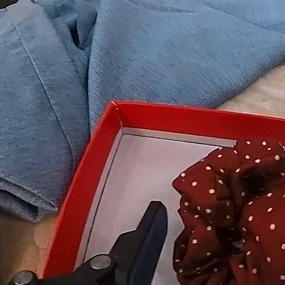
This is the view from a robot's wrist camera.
Along the optical axis, what's the offset from the maroon white-dotted scrunchie located at column 244, row 231 to the rumpled blue cloth located at column 139, row 14?

The rumpled blue cloth located at column 139, row 14 is 15.1cm farther back.

Is the red shallow box located at column 210, row 115 or point column 95, row 8 the nearer one?

The red shallow box located at column 210, row 115 is in front.

What's the distance to point column 104, row 55 from the camera position?

Roughly 20.0cm.

